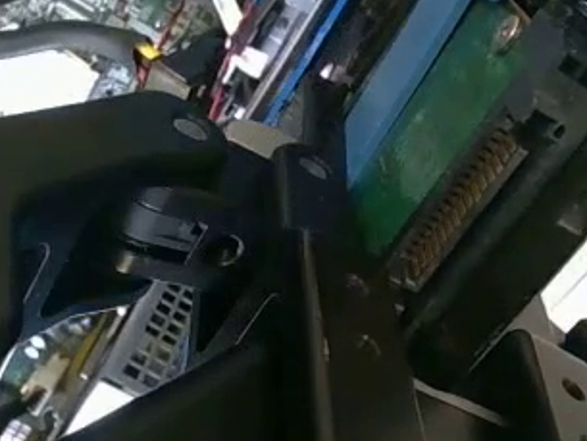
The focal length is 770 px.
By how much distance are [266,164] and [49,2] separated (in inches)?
9.66

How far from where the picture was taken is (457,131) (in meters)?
0.109

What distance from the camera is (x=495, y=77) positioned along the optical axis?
0.105 meters

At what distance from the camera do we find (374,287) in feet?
0.312

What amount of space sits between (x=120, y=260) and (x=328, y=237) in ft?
0.093

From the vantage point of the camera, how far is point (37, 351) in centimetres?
41.3

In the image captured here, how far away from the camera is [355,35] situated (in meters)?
0.176

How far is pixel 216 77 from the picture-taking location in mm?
278

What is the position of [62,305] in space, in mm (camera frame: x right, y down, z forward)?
(-29, 11, 99)

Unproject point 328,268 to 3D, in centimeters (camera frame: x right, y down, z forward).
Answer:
(0.4, 0.6, 9.4)

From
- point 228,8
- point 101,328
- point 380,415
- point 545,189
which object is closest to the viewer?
point 380,415

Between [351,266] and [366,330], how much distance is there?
0.012 meters

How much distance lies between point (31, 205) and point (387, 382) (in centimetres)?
4.3

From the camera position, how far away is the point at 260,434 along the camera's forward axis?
7.8 centimetres

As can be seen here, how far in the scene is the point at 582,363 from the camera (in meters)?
0.106

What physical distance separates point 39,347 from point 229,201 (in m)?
0.334

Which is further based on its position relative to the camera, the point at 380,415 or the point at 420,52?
the point at 420,52

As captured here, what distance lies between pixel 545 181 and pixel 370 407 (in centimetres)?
4.2

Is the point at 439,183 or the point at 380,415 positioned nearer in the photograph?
the point at 380,415

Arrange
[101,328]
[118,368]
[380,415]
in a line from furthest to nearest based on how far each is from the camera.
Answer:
1. [101,328]
2. [118,368]
3. [380,415]

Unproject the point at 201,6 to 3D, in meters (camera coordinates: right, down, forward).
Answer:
(-0.038, -0.089, 0.315)

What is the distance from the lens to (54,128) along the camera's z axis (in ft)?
0.315
